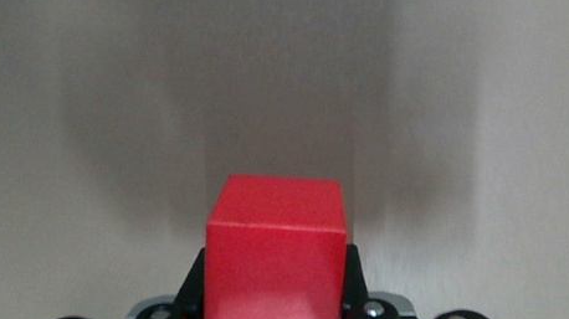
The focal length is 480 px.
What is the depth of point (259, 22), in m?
0.16
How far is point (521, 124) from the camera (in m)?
0.16
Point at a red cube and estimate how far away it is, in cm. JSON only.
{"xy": [277, 236], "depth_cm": 11.4}
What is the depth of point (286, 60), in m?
0.16
